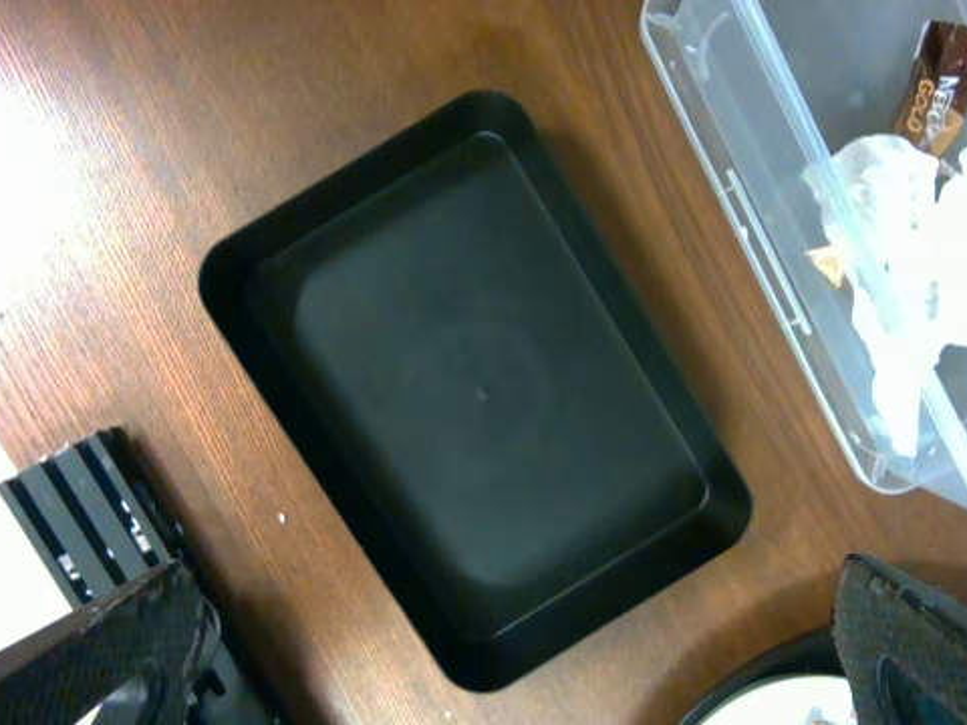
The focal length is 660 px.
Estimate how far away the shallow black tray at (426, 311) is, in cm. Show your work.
True span ≈ 28.1 cm
Opposite edges: (340, 169), (615, 615)
Apparent span = √((615 − 340)² + (615 − 169)²) = 524 px
Depth = focal length × true span ÷ apparent span = 660 × 28.1 ÷ 524 = 35.4 cm
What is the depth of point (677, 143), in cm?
37.1
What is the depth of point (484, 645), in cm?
37.7
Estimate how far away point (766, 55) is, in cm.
26.6
